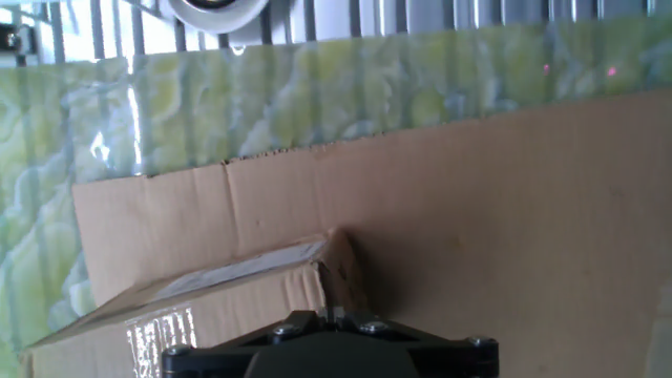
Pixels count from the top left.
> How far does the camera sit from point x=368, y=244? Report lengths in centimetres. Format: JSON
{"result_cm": 40.1}
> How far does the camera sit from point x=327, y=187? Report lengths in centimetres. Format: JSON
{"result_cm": 40.2}
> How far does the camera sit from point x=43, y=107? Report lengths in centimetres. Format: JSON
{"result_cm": 43.4}
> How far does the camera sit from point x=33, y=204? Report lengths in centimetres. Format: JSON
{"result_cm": 44.2}
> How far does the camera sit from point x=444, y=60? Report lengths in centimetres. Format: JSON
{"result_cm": 39.1}
